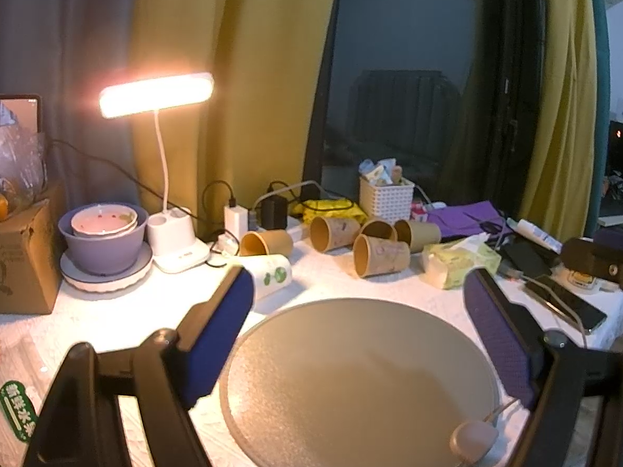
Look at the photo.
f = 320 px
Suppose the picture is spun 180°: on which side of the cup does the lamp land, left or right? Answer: right
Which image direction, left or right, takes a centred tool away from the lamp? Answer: right
